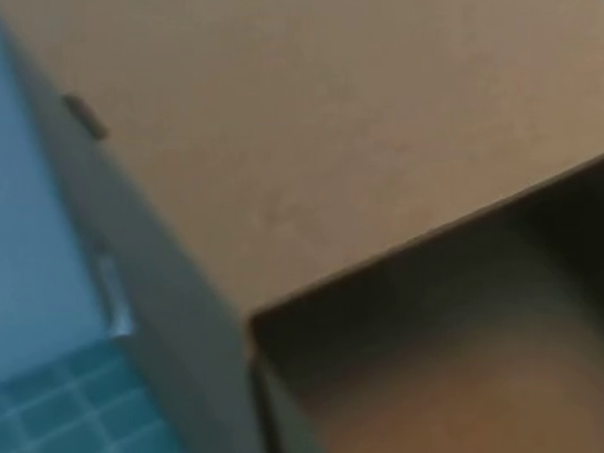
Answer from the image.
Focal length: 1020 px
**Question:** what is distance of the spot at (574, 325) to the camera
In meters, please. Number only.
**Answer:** 0.586

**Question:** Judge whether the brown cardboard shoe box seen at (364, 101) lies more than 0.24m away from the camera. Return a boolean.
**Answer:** True

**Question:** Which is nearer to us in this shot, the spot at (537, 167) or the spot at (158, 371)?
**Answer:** spot at (537, 167)

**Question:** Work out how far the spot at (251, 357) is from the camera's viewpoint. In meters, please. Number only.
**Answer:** 0.392

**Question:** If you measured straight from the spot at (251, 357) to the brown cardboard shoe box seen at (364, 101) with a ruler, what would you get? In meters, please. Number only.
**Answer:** 0.152

